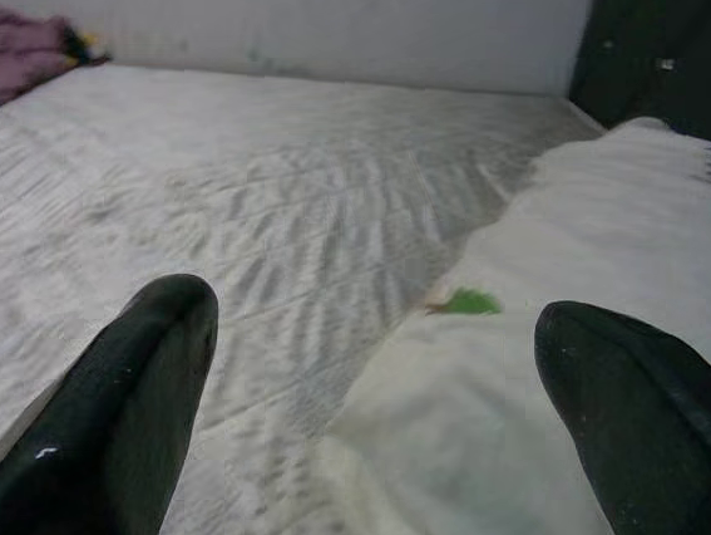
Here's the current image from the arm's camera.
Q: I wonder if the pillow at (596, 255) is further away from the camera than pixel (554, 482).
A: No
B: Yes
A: B
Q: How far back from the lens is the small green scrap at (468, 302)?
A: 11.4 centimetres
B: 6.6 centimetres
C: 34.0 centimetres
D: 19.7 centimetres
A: C
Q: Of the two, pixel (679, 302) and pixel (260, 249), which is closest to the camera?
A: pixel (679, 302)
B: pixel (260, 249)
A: A
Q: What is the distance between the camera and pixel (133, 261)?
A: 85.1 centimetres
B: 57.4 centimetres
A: B
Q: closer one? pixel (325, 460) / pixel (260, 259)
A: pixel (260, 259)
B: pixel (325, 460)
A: B
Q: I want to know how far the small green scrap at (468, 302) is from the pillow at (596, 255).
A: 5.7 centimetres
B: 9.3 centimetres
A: B
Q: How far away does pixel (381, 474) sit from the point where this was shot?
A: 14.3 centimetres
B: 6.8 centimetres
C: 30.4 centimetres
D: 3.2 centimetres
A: C
